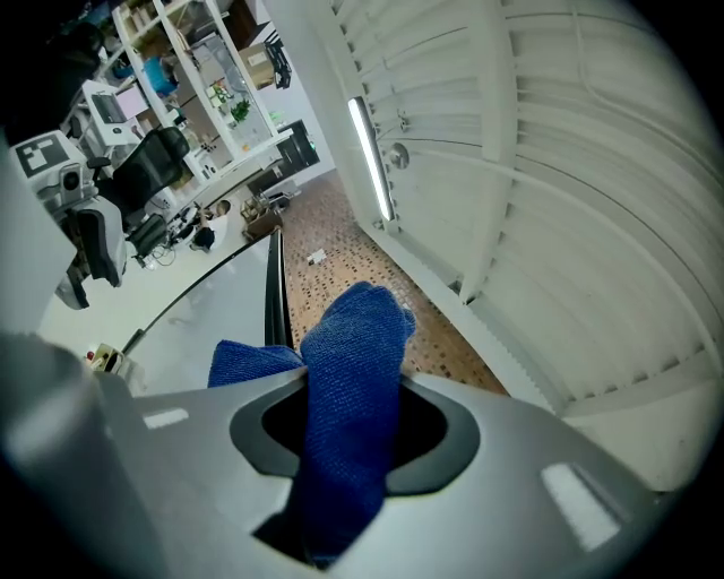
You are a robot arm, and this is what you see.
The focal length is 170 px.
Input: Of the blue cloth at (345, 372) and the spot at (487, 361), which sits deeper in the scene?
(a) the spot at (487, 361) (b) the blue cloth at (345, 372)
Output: (a)
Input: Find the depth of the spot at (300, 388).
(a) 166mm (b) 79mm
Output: (b)
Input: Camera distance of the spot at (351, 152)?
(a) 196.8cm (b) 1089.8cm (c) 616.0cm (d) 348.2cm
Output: (a)
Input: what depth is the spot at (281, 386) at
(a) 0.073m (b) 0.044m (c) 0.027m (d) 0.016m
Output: (a)
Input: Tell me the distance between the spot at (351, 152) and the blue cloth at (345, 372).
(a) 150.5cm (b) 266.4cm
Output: (b)
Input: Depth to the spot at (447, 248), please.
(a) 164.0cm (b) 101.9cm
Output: (a)
